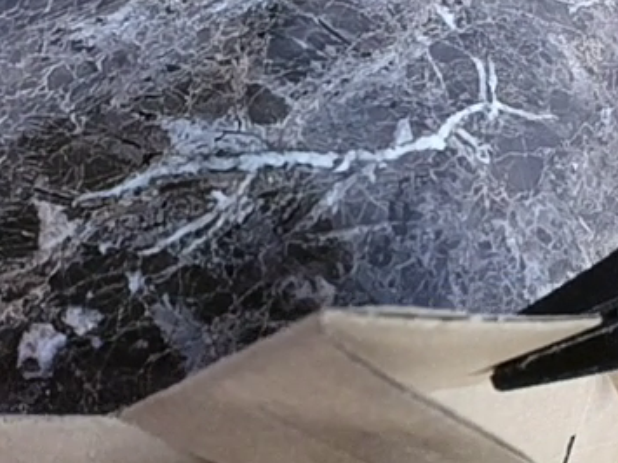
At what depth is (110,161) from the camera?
0.179 metres

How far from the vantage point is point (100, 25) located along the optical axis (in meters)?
0.187

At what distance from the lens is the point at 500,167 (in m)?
0.256

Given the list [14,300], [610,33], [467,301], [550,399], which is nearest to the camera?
[14,300]

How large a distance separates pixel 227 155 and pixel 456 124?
107 mm

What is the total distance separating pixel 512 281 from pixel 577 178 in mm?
79

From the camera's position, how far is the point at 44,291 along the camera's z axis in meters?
0.161

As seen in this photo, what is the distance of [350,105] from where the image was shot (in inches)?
8.91

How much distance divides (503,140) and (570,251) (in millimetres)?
62

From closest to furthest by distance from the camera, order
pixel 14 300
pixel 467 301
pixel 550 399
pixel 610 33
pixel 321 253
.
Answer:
pixel 14 300 → pixel 550 399 → pixel 321 253 → pixel 467 301 → pixel 610 33

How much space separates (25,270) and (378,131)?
13.9cm

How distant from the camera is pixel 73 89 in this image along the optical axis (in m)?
0.178

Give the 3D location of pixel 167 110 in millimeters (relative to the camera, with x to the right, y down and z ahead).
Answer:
(-47, -40, 192)

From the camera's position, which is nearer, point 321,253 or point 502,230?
point 321,253

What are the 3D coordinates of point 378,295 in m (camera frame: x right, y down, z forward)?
(0.025, 0.023, 0.211)

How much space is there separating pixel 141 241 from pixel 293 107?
7.5 centimetres

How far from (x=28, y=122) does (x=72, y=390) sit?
0.081 metres

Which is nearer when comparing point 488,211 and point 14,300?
point 14,300

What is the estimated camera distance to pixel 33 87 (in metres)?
0.172

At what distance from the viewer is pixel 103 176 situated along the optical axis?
177mm

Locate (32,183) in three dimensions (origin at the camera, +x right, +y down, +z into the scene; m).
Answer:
(-0.083, -0.014, 0.166)

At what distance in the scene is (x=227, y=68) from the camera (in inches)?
8.08

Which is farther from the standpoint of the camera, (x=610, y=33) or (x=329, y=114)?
(x=610, y=33)
